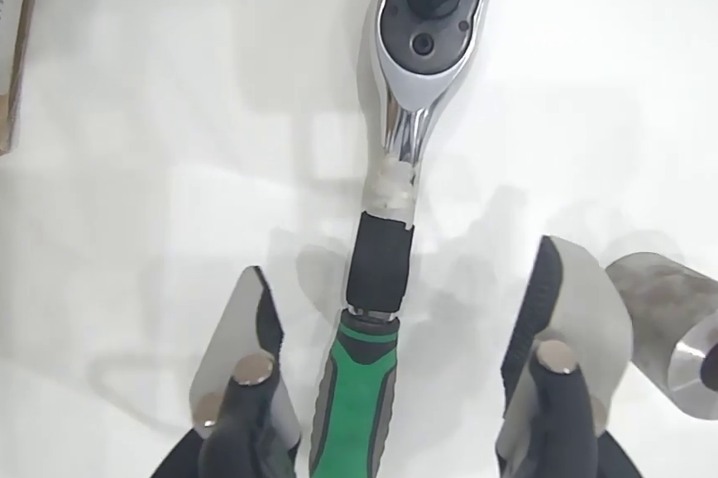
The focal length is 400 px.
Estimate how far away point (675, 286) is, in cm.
12.5
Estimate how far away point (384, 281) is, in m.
0.14
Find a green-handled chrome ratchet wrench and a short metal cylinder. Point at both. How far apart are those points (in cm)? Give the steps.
Green-handled chrome ratchet wrench: at (428, 13), depth ≈ 10.8 cm
Short metal cylinder: at (715, 346), depth ≈ 11.4 cm
Gap across the image ≈ 12.6 cm
Depth gap = 11.4 - 10.8 = 0.6 cm
Straight-line distance = √(gap across the image² + depth gap²) = √(12.6² + 0.6²) = 12.6 cm
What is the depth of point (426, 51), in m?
0.11
